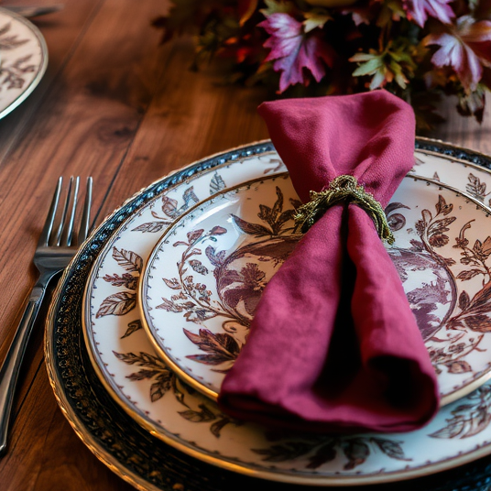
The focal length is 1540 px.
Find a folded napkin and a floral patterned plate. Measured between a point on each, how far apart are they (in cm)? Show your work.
Folded napkin: at (337, 283), depth ≈ 83.6 cm
Floral patterned plate: at (343, 455), depth ≈ 77.0 cm
Gap in the image plane ≈ 7.5 cm
Depth gap = 83.6 - 77.0 = 6.6 cm
Straight-line distance = √(gap in the image plane² + depth gap²) = √(7.5² + 6.6²) = 10.0 cm
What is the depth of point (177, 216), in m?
0.944
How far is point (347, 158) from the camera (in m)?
0.937
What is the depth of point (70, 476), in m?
0.805
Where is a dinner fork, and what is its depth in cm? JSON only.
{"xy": [10, 369], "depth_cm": 86.3}
